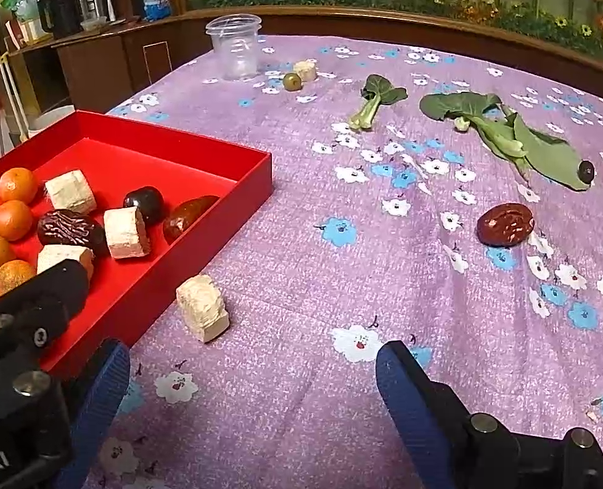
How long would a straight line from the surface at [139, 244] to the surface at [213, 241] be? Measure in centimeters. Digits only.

5

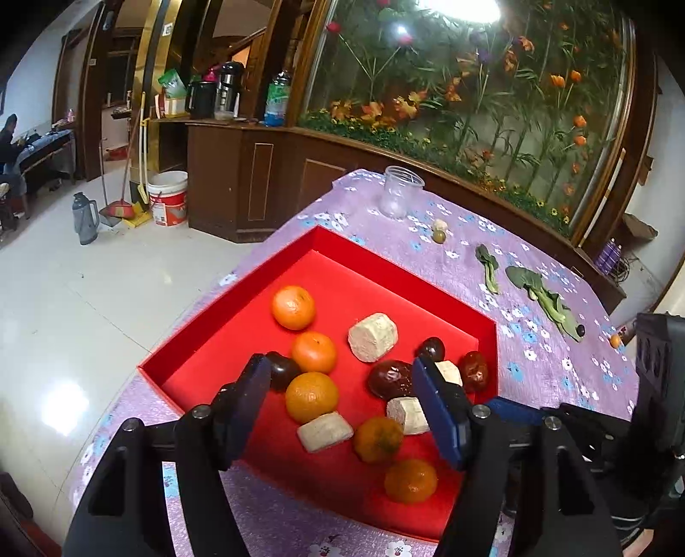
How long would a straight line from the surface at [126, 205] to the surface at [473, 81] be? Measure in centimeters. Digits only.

238

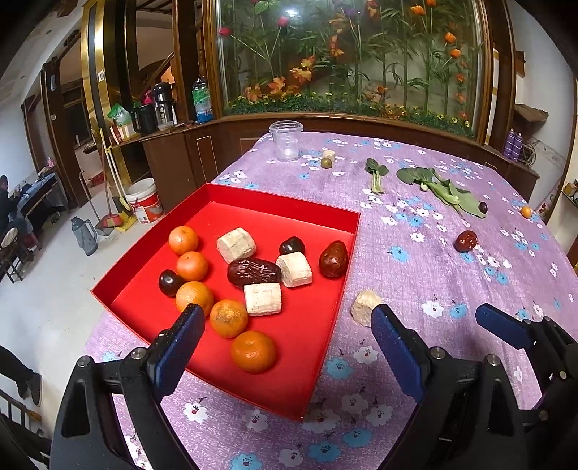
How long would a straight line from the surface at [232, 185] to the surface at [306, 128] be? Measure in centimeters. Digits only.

102

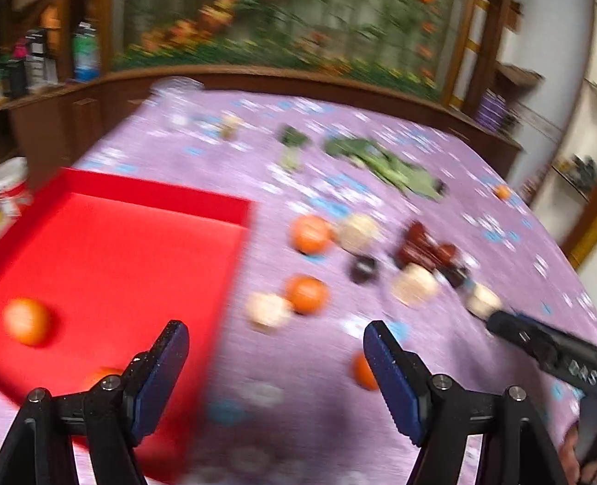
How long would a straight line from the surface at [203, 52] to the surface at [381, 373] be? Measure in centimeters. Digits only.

142

